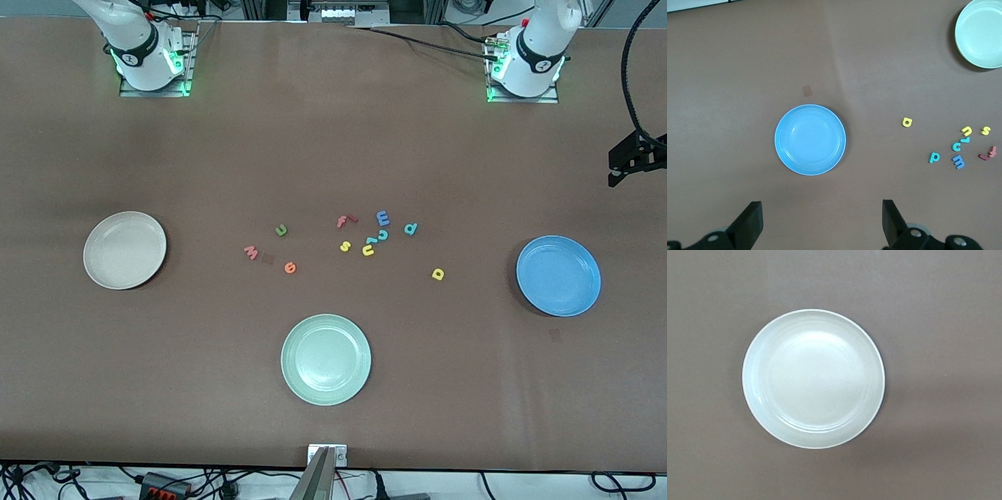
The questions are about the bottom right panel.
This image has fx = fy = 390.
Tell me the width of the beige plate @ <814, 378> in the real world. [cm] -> 20.0 cm
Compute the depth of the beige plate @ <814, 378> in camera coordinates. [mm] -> 558 mm
